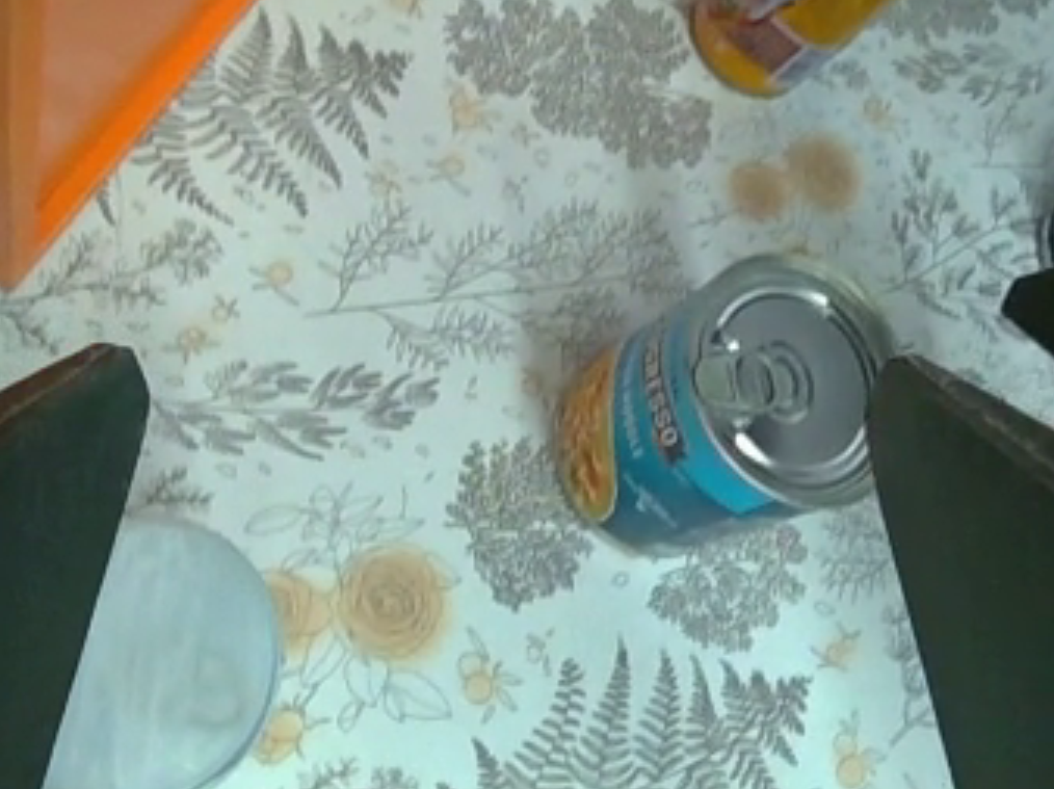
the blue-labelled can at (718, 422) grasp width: 75 mm
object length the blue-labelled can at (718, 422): 126 mm
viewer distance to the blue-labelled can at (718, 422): 376 mm
